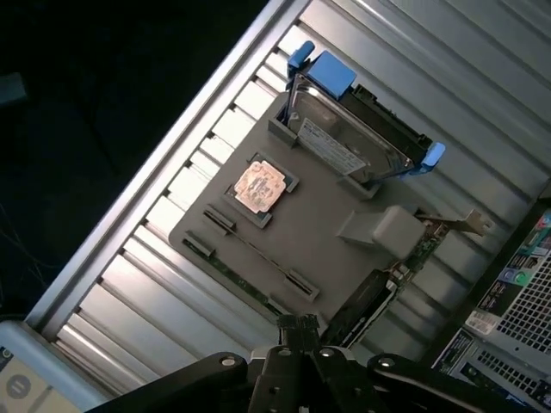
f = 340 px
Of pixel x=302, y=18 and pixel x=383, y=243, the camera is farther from pixel x=302, y=18.
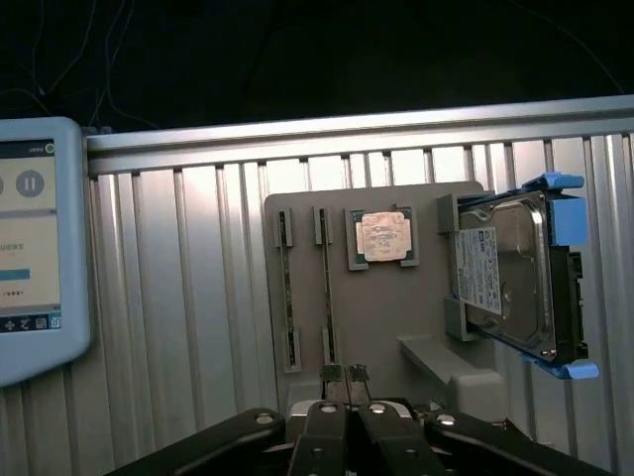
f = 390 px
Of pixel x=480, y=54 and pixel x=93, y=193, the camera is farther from pixel x=480, y=54.
